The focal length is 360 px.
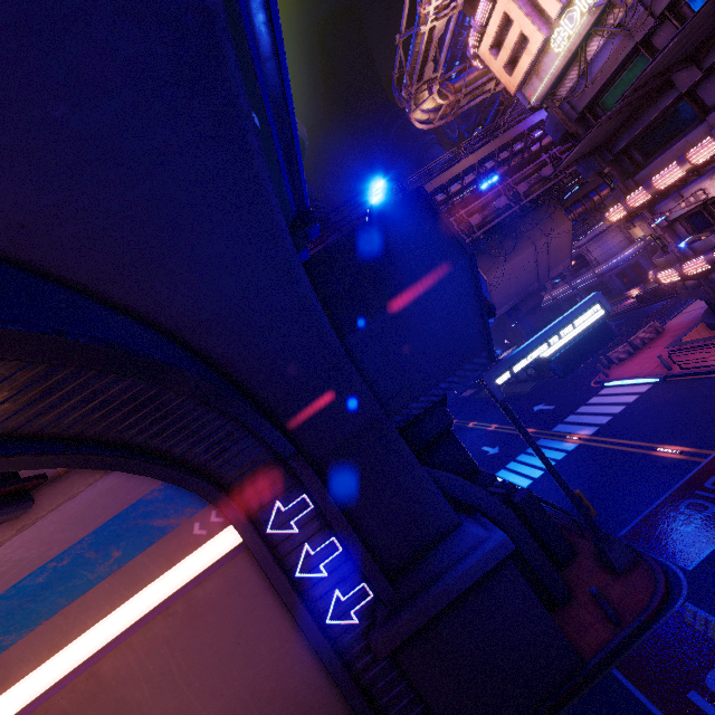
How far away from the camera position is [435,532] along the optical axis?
33.0 ft

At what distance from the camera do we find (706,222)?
18516 millimetres

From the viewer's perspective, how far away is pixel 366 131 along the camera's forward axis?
73312 mm

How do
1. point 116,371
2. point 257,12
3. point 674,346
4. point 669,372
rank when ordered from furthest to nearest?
point 674,346, point 669,372, point 116,371, point 257,12

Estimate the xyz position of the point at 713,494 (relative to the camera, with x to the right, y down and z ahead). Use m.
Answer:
(11.64, 4.48, 11.70)

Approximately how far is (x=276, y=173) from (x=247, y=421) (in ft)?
17.0

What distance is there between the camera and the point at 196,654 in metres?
9.71

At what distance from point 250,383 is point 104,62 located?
6.63 meters

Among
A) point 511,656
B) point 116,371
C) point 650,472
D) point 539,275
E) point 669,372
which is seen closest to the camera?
point 116,371

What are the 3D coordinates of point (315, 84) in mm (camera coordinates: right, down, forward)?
(-8884, -57925, 75812)

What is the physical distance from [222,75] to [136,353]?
312 cm

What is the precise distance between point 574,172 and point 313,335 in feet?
115

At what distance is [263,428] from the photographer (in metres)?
8.66

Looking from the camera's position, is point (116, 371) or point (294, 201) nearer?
point (116, 371)

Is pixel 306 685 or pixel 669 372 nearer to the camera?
pixel 306 685

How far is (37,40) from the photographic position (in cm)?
197

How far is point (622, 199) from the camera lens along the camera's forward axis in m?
19.8

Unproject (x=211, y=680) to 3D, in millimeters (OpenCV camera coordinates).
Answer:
(-3932, 8722, 9641)

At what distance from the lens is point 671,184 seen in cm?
1764

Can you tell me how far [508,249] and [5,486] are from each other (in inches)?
1383

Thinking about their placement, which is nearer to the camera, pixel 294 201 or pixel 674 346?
pixel 294 201

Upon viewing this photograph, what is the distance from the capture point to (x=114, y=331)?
165 inches

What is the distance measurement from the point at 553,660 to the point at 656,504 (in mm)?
7094
